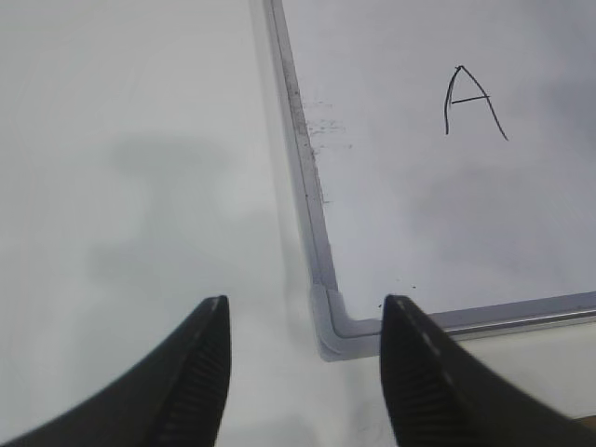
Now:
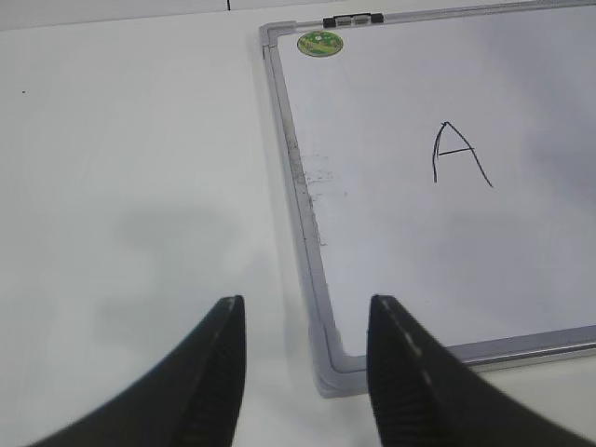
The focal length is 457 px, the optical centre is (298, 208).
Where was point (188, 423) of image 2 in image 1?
on the gripper
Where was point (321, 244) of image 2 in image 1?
[324, 201]
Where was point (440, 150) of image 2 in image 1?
[453, 98]
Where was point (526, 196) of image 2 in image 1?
[542, 150]
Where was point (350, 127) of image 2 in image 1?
[356, 70]
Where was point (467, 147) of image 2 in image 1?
[482, 95]
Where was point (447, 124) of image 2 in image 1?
[461, 68]
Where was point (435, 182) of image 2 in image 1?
[446, 133]
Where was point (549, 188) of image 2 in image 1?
[567, 142]
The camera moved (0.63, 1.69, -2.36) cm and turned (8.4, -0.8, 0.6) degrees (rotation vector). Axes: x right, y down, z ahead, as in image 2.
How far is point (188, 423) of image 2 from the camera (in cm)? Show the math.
Match in image 1: it moves with the camera, so can't triangulate
Depth: about 6.8 cm
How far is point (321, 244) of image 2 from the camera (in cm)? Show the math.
Match in image 1: (324, 201)
Lens distortion: small
With the camera's turn undone = (324, 201) rotated by (-8.4, 0.8, -0.6) degrees = (331, 268)
Disparity in y = 268 - 244 = 24 px
Pixels from centre = 268 - 208 = 60 px
Depth = (focal length * move down - pixels from centre * move ahead) / disparity = (457 * 1.69 - 60 * (-2.36)) / 24 = (772.33 - (-141.6)) / 24 = 913.93 / 24 = 38.1 cm
